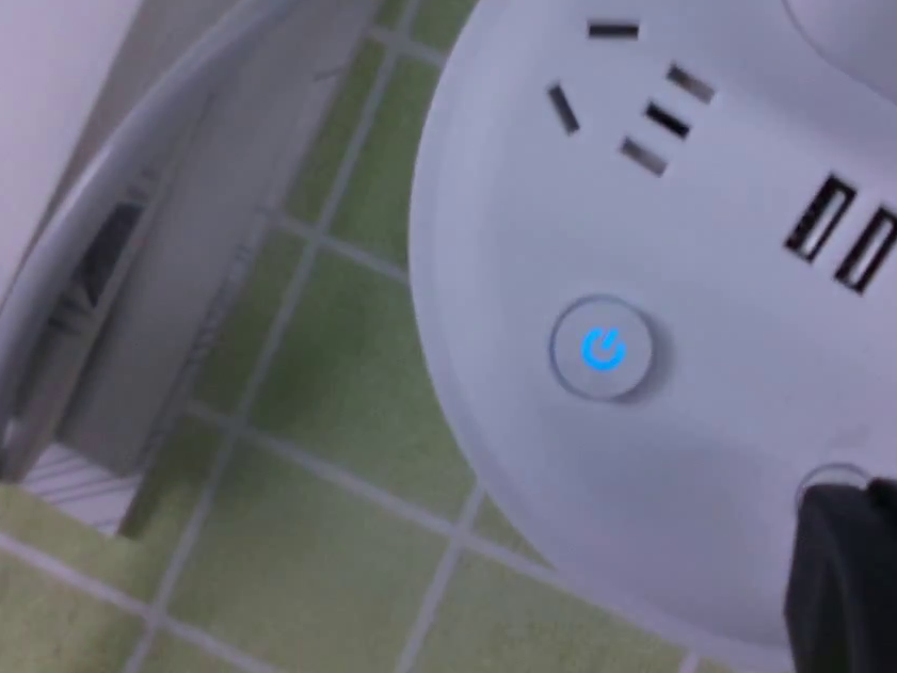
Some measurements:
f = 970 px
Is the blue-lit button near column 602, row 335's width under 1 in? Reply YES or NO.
YES

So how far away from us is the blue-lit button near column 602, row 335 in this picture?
It's roughly 5.8 in from the lens.

